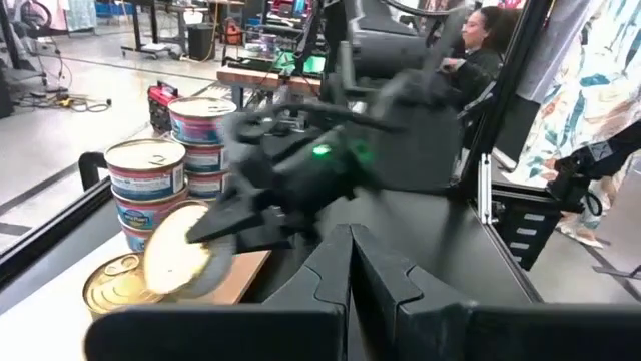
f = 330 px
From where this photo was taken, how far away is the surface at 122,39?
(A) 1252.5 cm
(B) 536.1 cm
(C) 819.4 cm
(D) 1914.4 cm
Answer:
B
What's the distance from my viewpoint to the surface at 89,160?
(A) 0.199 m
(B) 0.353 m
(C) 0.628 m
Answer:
C
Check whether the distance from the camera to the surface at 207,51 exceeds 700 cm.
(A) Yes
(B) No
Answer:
B
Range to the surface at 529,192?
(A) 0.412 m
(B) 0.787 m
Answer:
B
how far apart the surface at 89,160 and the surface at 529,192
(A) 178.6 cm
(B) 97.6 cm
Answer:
B
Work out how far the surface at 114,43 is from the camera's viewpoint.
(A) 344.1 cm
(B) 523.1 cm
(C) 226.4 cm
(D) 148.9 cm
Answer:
B
